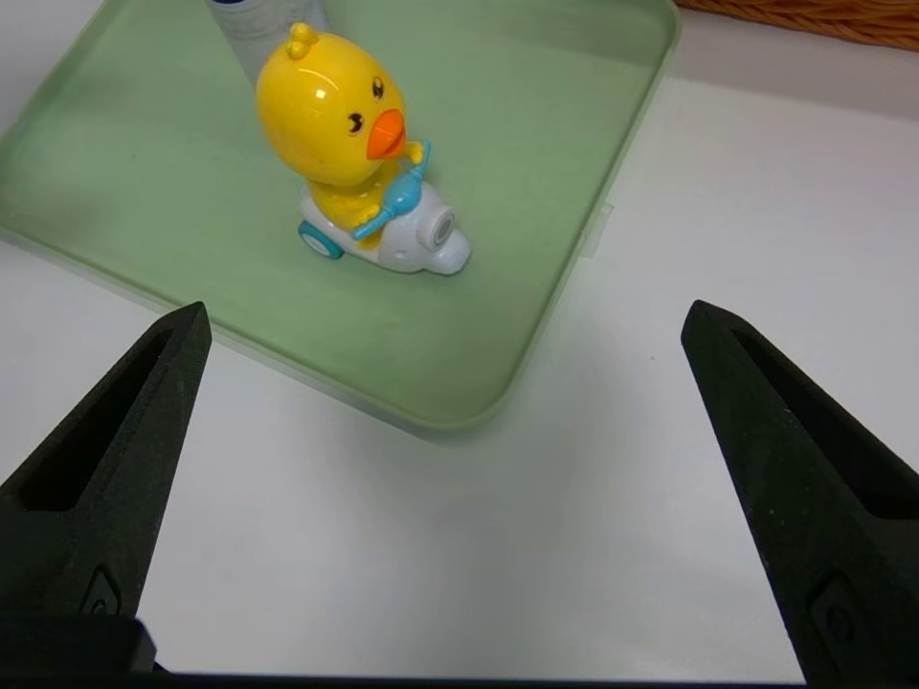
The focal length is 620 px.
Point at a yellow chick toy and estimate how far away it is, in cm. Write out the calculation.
Position in the image: (332, 111)
Edges: (281, 46), (387, 185)
Apparent size = sqrt((387 - 281)^2 + (185 - 46)^2) = 175 px
Real size: about 6.8 cm
Depth = focal length * real size / apparent size = 620 * 6.8 / 175 = 24.1 cm
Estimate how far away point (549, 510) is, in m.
0.257
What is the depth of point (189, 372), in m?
0.109
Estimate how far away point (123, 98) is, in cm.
41.2
